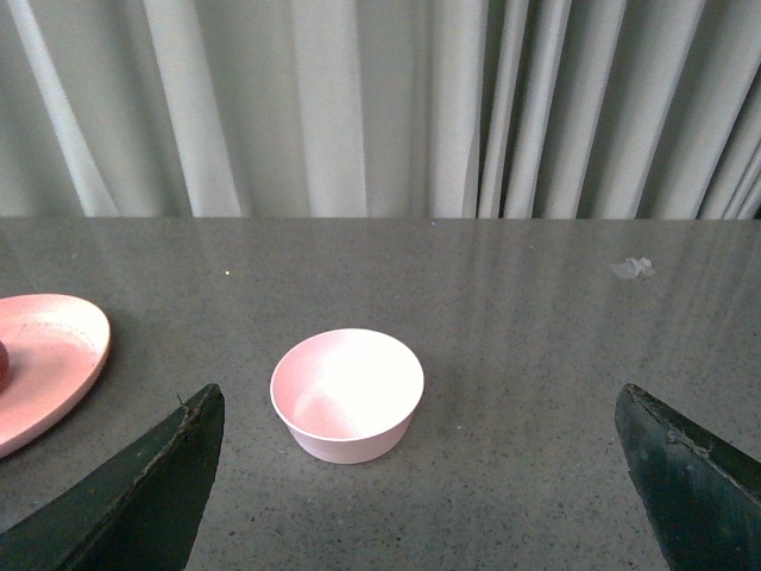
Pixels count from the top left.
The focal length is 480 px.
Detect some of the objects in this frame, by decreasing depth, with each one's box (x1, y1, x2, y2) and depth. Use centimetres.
- gray curtain: [0, 0, 761, 219], 61.0 cm
- pink plate: [0, 294, 111, 458], 46.5 cm
- pink bowl: [270, 328, 423, 464], 41.7 cm

